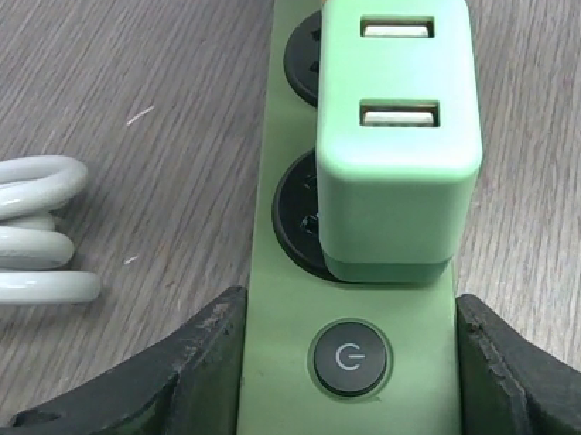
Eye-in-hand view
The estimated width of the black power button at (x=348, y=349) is 1.5cm.
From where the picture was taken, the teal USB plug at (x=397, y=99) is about 9.7cm away.
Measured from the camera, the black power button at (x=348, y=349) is 12.5cm away.
